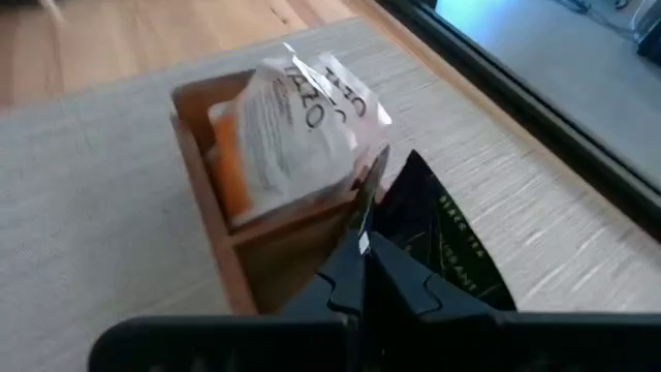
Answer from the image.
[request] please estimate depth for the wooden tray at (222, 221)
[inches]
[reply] Maybe 5.6 in.
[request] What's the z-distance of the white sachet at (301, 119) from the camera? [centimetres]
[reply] 13.9 cm.
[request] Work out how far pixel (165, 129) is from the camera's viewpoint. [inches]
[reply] About 9.2 in.
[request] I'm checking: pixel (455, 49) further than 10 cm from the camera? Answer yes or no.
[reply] Yes
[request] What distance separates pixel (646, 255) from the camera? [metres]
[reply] The depth is 0.204 m.
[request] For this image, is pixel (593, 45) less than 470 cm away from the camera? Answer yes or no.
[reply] Yes
